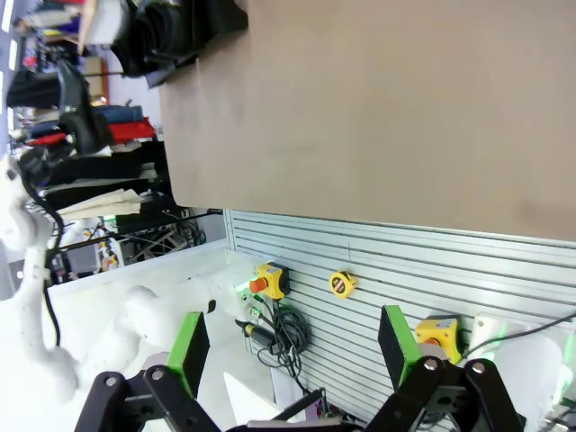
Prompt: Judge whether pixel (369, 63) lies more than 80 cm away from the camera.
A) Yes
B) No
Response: B

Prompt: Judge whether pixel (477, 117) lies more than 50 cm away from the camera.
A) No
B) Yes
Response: A

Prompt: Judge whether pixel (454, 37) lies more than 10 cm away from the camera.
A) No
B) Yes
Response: B

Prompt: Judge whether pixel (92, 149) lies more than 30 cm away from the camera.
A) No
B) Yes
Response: B

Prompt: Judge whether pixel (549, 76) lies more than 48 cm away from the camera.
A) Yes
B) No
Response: B

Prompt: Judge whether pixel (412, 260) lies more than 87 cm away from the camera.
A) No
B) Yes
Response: A

